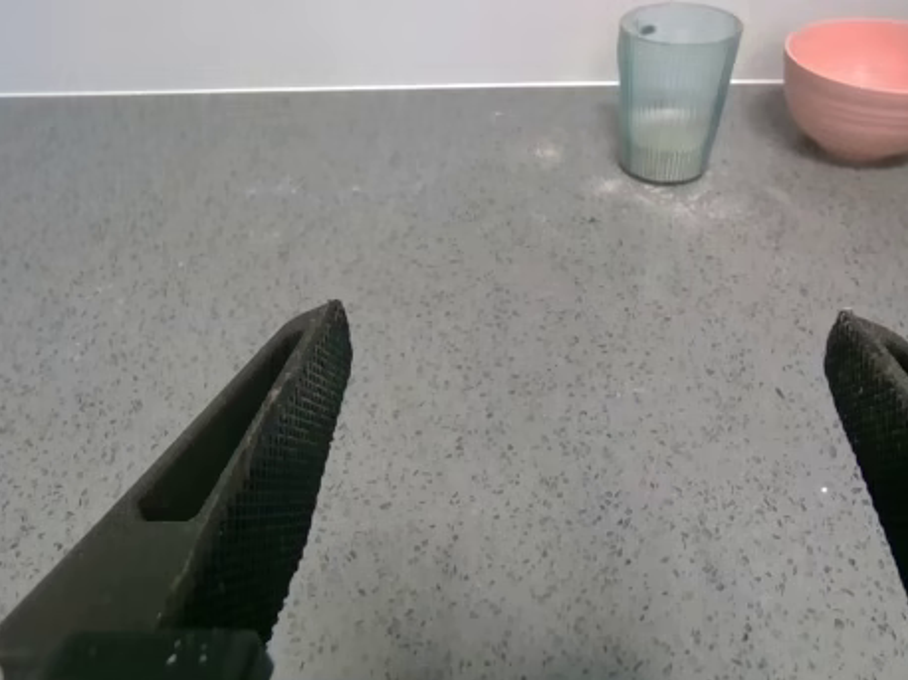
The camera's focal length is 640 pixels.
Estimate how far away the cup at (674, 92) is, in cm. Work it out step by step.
Real size ≈ 7.6 cm
Edges: (620, 82), (725, 103)
Apparent size = sqrt((725 - 620)^2 + (103 - 82)^2) = 107 px
Depth = focal length * real size / apparent size = 640 * 7.6 / 107 = 45.5 cm
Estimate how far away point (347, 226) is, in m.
0.468
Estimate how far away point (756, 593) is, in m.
0.266
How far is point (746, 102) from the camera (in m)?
0.592
